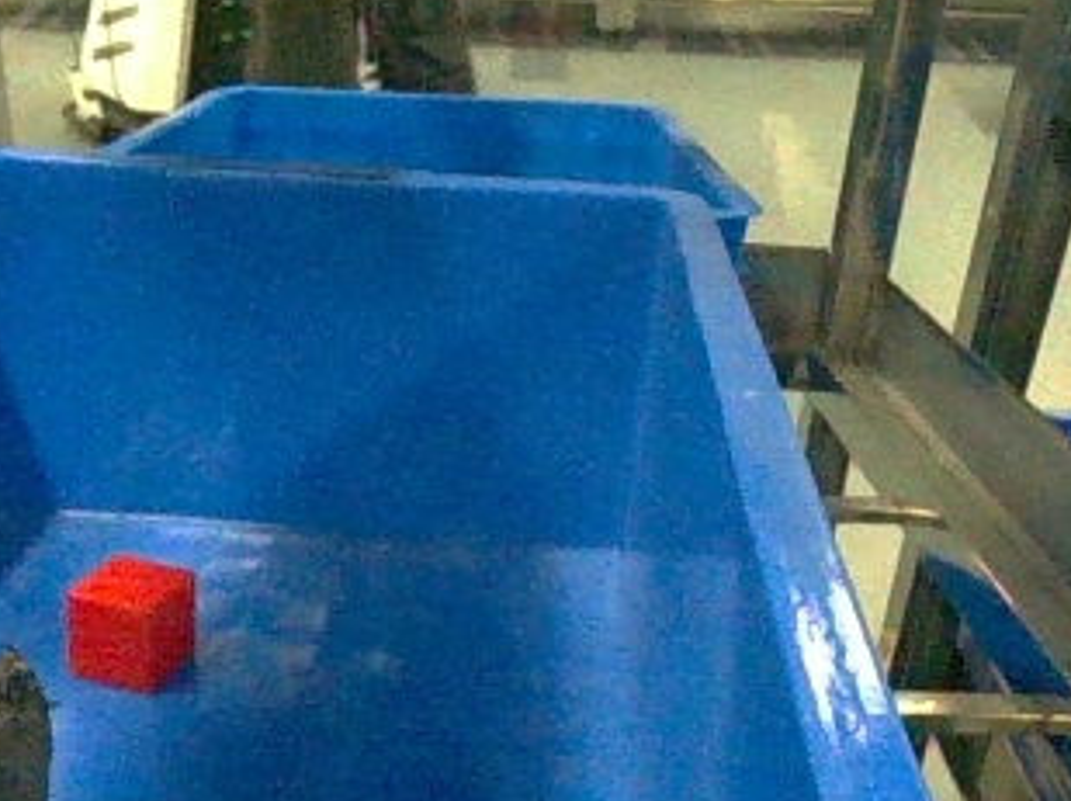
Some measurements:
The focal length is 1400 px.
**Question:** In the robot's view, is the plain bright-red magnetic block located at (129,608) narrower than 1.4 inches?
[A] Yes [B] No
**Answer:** B

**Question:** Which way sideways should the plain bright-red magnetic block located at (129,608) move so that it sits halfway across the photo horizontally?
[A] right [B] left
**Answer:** A

